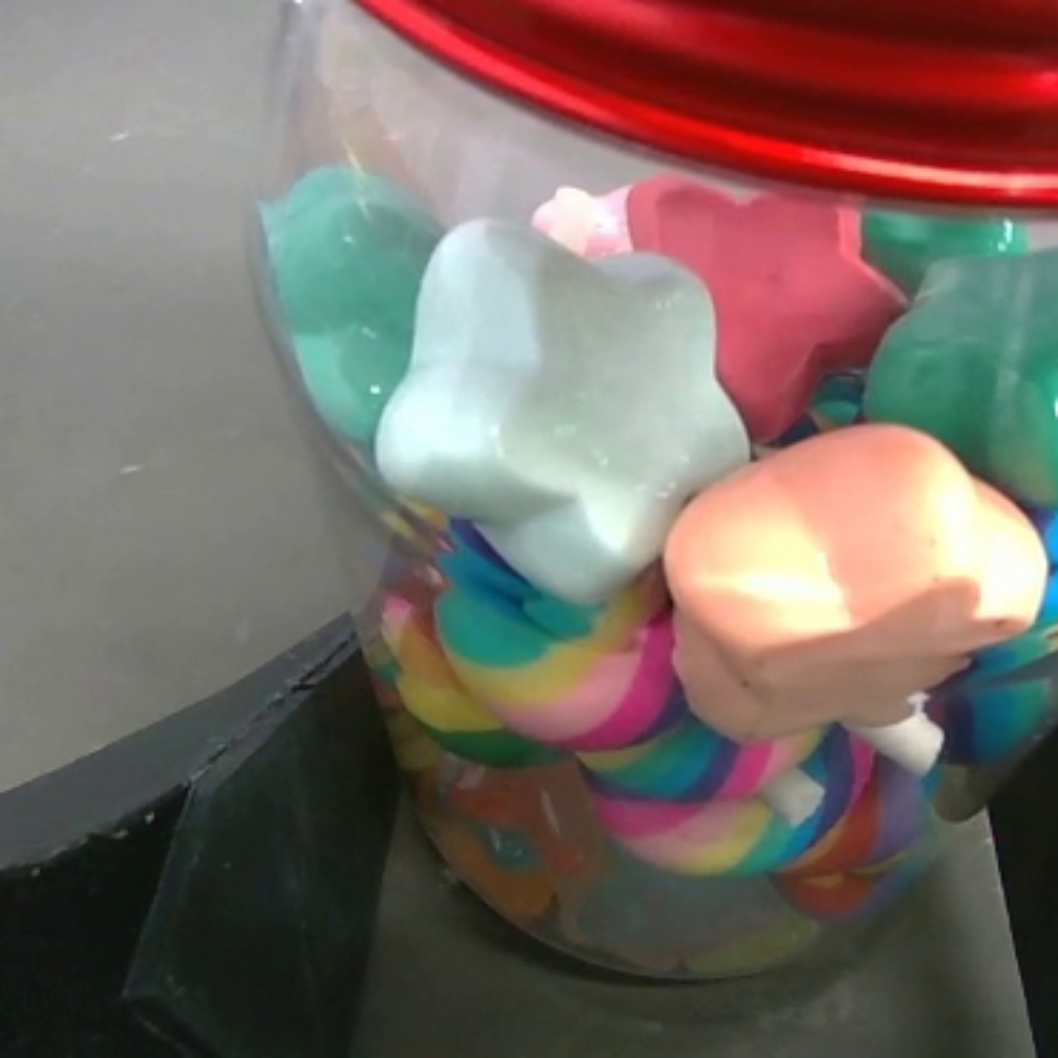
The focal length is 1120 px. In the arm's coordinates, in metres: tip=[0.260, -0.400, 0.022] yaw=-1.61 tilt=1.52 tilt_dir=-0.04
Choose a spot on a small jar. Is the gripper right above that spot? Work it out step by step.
Small jar: pixel (625, 112)
Spot straight below the gripper: (685, 664)
Gap right in the image ≈ -0.009 m
Gap up in the image ≈ -0.029 m, ignoring height (the point only appears above the landing spot because of the viewpoint)
Image right, in the arm's axes = (cos(yaw), sin(yaw)) = (cos(-1.61), sin(-1.61)) = (-0.039, -0.999)
Image up, in the arm's axes = (-sin(yaw), cos(yaw)) = (0.999, -0.039)
Move = gap right * image right + gap up * image up = -0.009 * (-0.039, -0.999) + (-0.029) * (0.999, -0.039) = (-0.029, 0.010) m
New position = tip + move = (0.260, -0.400) + (-0.029, 0.010) = (0.231, -0.390) m
Length of the move = sqrt((-0.029)^2 + 0.010^2) = 0.031 m
Lined up (within 0.02 m)? 0.031 >= 0.02, so no
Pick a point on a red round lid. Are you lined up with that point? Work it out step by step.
Red round lid: pixel (956, 1)
Spot straight below the gripper: (685, 664)
Gap right in the image ≈ 0.005 m
Gap up in the image ≈ -0.031 m, ignoring height (the point only appears above the landing spot because of the viewpoint)
Image right, in the arm's axes = (cos(yaw), sin(yaw)) = (cos(-1.61), sin(-1.61)) = (-0.039, -0.999)
Image up, in the arm's axes = (-sin(yaw), cos(yaw)) = (0.999, -0.039)
Move = gap right * image right + gap up * image up = 0.005 * (-0.039, -0.999) + (-0.031) * (0.999, -0.039) = (-0.031, -0.004) m
New position = tip + move = (0.260, -0.400) + (-0.031, -0.004) = (0.229, -0.404) m
Length of the move = sqrt((-0.031)^2 + (-0.004)^2) = 0.031 m
Lined up (within 0.02 m)? 0.031 >= 0.02, so no
